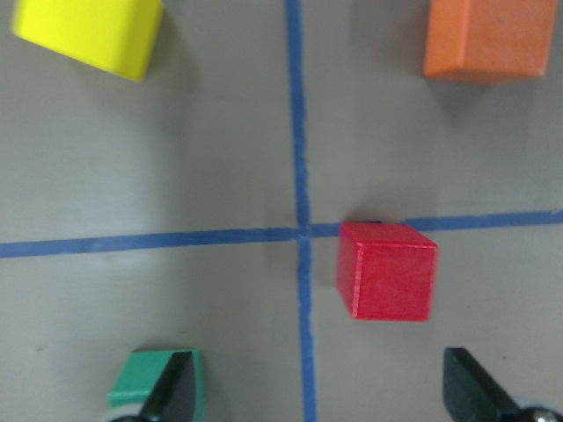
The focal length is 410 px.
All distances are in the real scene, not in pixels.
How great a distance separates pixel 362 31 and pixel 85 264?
0.256m

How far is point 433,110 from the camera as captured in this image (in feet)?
0.950

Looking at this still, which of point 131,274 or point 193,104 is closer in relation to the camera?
point 193,104

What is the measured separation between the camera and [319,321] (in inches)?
12.50

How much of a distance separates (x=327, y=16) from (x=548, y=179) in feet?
0.670

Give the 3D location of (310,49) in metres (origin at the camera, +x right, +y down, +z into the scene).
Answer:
(0.017, -0.109, 0.275)

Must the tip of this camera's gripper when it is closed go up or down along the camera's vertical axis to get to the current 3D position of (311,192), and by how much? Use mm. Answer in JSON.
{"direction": "up", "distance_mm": 71}

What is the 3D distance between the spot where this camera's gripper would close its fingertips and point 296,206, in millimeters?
150

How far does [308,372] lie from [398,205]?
0.151m

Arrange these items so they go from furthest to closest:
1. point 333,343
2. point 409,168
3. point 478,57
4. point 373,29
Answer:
1. point 333,343
2. point 409,168
3. point 373,29
4. point 478,57

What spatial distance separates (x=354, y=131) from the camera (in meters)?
0.289

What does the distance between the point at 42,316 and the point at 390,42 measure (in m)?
0.320

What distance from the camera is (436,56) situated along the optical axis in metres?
0.268

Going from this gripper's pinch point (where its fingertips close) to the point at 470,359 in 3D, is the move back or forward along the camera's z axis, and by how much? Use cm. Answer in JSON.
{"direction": "back", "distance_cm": 2.7}

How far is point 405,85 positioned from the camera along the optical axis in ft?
0.934

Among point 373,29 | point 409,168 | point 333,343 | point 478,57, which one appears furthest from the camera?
point 333,343

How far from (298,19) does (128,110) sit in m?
0.129

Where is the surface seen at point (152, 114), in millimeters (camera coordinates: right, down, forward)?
(-91, -65, 278)

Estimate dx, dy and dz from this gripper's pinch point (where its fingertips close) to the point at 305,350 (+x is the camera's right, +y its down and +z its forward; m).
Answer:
(0.004, 0.052, 0.161)

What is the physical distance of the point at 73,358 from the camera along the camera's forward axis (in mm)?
312

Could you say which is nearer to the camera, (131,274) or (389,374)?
(131,274)

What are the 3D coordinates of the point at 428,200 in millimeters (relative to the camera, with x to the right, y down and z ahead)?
(107, -8, 303)

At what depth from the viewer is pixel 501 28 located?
0.236 metres

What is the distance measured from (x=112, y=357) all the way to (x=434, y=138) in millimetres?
293

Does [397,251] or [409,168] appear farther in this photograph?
[409,168]

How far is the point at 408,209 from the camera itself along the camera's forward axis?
0.997 feet

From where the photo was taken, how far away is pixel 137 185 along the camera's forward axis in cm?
28.8
